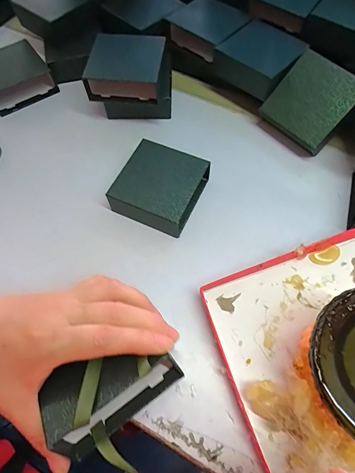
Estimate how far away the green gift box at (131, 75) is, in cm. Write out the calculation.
Opposite edges: (81, 76), (171, 75)
Actual span ≈ 12.1 cm
Apparent span = √((171 - 81)² + (76 - 75)²) = 90 px
Focal length ≈ 310 px
Depth = focal length · actual span / apparent span = 310 · 12.1 / 90 = 41.7 cm
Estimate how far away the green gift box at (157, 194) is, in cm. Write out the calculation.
Opposite edges: (122, 170), (197, 202)
Actual span ≈ 9.5 cm
Apparent span = √((197 - 122)² + (202 - 170)²) = 82 px
Depth = focal length · actual span / apparent span = 310 · 9.5 / 82 = 35.9 cm
